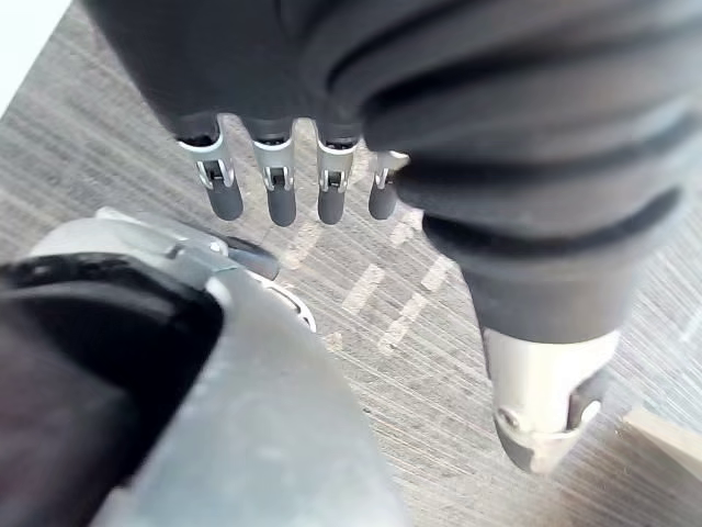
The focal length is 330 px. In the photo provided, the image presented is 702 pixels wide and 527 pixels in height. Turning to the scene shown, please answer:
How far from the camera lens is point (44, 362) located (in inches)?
3.17

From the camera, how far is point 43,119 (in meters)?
0.410

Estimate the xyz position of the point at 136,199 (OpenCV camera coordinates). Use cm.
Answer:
(-29.8, -9.8, 44.3)

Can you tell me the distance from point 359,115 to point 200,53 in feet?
0.125

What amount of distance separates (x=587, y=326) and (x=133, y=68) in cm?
10.8

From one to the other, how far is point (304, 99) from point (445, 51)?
1.41 inches

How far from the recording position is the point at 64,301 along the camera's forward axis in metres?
0.065

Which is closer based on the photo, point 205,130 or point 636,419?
point 205,130

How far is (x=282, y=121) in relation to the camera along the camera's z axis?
0.286ft

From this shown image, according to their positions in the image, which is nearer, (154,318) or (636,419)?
(154,318)

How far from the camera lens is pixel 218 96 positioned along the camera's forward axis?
0.084 meters

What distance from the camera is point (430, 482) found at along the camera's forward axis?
2.218 ft

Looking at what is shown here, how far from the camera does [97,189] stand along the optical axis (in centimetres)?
43.3

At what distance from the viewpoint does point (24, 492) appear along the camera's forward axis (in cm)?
6.3

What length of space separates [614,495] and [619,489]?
2.1cm

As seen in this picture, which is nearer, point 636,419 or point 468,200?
point 468,200

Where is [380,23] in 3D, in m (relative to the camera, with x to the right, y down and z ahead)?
(0.003, -0.035, 0.046)

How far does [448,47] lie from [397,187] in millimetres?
24

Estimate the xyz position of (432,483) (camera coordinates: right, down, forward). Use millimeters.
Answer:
(148, 429, 678)

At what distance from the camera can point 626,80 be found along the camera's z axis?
40 mm

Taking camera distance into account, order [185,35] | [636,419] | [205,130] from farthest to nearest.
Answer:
[636,419] > [205,130] > [185,35]

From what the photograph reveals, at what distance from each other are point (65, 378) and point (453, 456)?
0.751 meters

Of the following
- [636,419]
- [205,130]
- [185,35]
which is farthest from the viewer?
[636,419]
